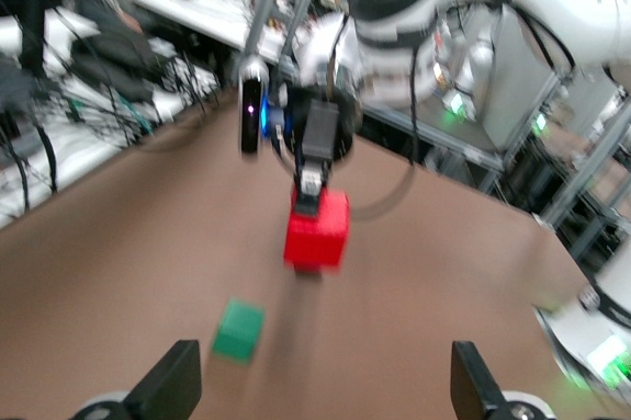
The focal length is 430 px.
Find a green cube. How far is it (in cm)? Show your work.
Location: (243, 320)
Opposite edges: (230, 357), (248, 304)
Span in the image = √((248 − 230)² + (357 − 304)²) = 56 px
Physical span ≈ 6.8 cm
Distance = focal length × physical span / span in the image = 430 × 6.8 / 56 = 52.2 cm
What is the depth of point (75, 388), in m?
0.433
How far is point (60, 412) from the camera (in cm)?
41.0
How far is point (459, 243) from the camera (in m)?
1.107
